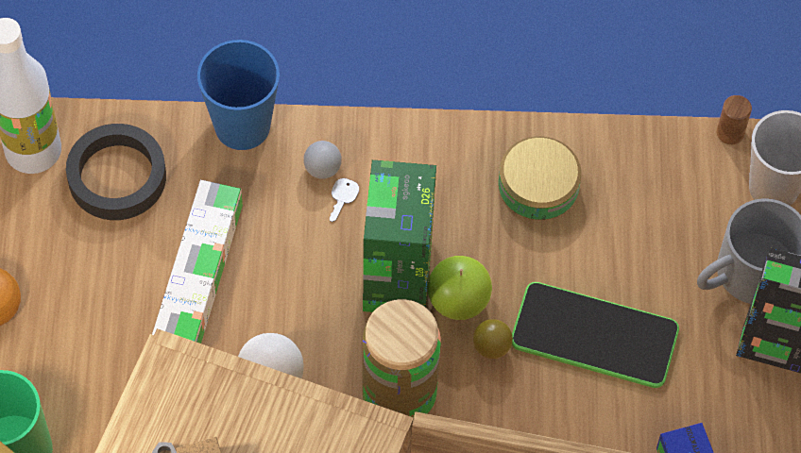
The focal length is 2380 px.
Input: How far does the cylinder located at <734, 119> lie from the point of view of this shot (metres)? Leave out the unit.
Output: 2.48
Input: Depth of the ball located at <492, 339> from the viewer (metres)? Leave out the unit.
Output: 2.38
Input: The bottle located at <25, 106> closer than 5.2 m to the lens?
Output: Yes
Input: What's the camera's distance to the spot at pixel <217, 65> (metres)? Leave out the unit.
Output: 2.47
